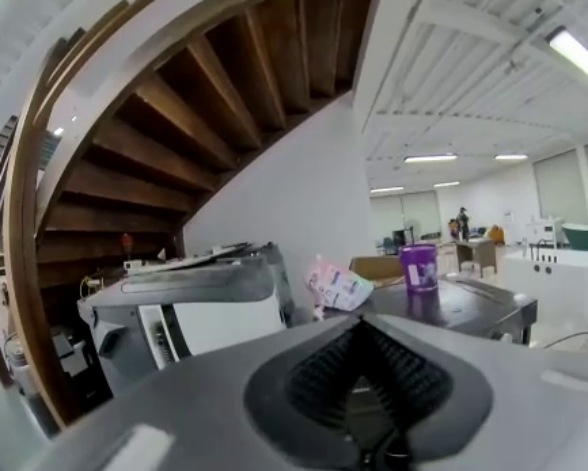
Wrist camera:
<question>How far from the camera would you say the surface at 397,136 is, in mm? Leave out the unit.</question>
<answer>2881</answer>
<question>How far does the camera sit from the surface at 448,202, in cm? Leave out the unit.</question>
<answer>478.6</answer>
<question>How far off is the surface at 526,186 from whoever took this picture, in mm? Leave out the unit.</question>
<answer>3047</answer>
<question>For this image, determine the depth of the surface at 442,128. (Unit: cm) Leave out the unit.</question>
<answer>234.1</answer>
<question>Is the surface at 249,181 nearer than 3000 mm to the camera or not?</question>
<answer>Yes.</answer>
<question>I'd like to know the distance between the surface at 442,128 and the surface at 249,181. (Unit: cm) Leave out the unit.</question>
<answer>293.7</answer>
